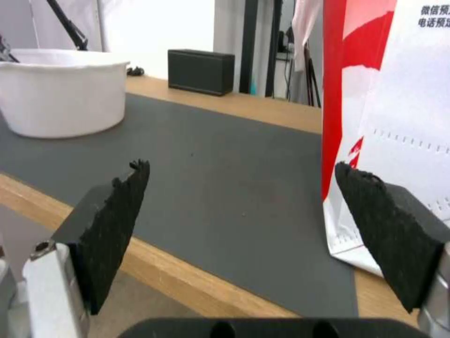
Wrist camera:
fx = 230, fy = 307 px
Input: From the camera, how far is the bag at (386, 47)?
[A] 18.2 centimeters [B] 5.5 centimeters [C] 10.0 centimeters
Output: [A] 18.2 centimeters
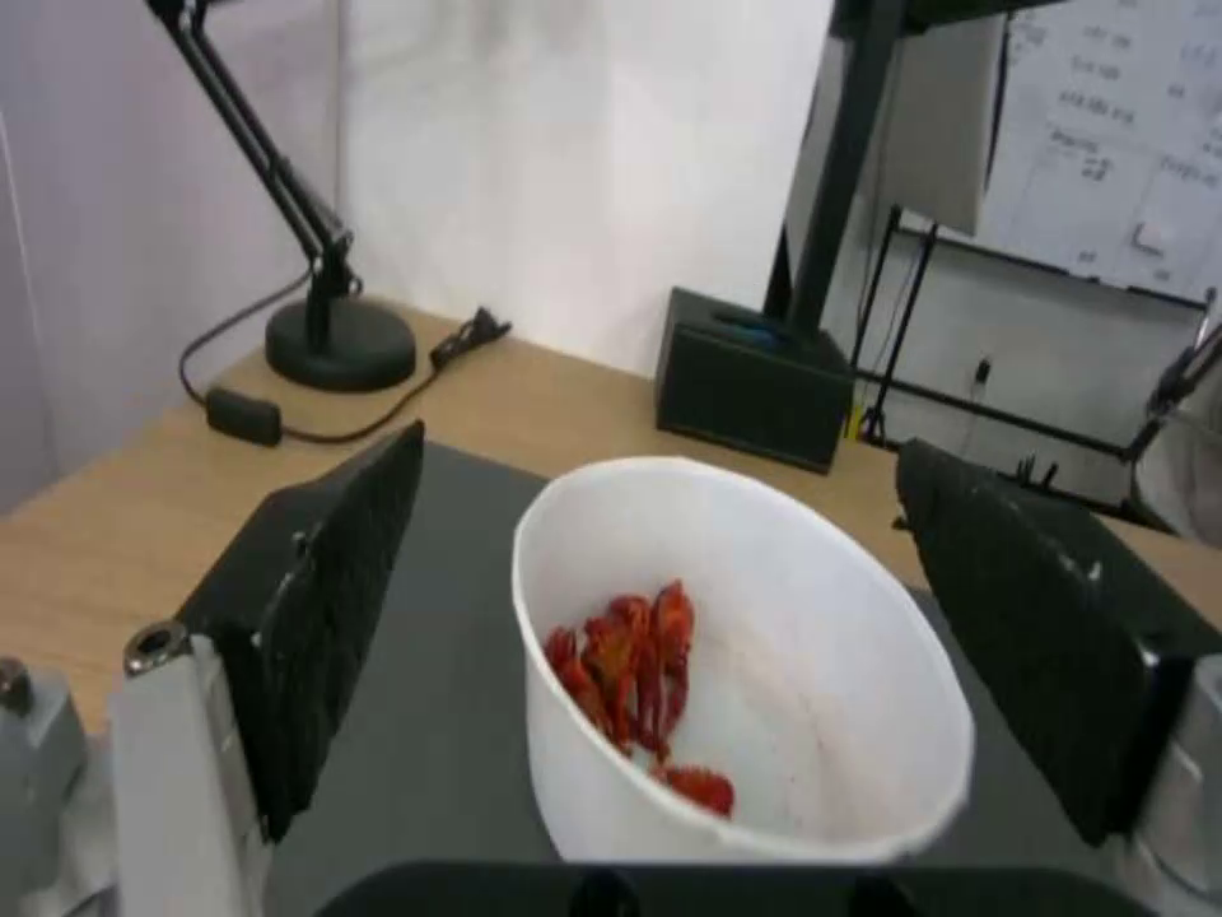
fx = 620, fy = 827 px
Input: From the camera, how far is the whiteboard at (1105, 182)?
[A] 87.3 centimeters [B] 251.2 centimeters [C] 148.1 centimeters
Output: [B] 251.2 centimeters
